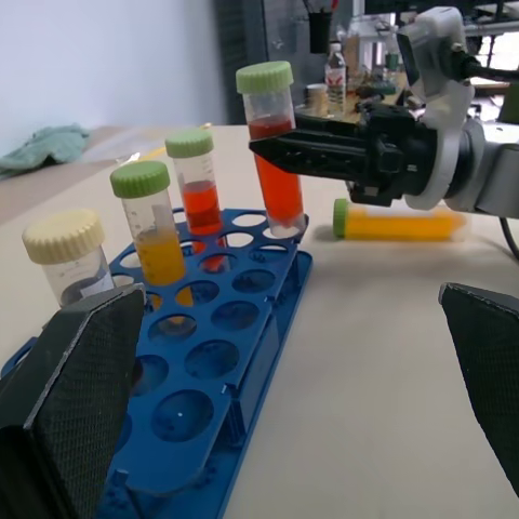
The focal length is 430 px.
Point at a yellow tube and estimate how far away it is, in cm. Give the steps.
Position in the image: (394, 223)
Endpoints: (333, 218), (458, 232)
Span in pixels = √((458 − 333)² + (232 − 218)²) = 126 px
Physical span ≈ 10.9 cm
Depth = focal length × physical span ÷ span in pixels = 430 × 10.9 ÷ 126 = 37.2 cm
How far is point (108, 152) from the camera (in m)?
0.734
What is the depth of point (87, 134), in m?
0.840
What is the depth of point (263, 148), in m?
0.270
